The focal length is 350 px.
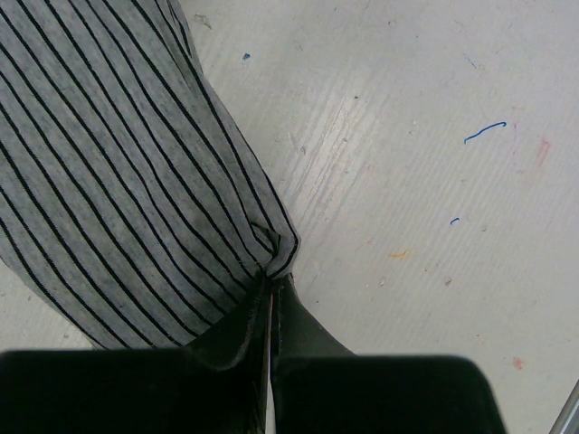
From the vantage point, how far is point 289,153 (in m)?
0.147

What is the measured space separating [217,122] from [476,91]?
0.118 meters

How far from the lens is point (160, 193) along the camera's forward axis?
0.443 ft

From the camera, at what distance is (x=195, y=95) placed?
0.133 m

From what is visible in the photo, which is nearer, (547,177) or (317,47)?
(317,47)

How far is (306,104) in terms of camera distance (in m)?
0.145

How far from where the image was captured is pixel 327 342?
80 millimetres

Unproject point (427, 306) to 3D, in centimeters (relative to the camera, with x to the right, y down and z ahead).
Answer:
(6.6, 4.3, 17.4)

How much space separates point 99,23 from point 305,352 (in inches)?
5.04

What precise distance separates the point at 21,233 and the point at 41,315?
3.3 centimetres

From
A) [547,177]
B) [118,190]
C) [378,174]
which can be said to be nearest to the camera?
[118,190]

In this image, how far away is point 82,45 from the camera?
0.397ft

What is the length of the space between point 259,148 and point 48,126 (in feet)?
0.248

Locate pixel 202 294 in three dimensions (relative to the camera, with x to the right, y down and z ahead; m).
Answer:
(-0.039, 0.031, 0.146)

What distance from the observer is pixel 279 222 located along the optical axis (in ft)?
0.486

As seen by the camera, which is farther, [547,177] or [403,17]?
[547,177]

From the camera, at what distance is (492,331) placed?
186mm

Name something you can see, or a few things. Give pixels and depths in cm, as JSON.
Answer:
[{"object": "cloth", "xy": [137, 181], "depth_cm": 13.2}]
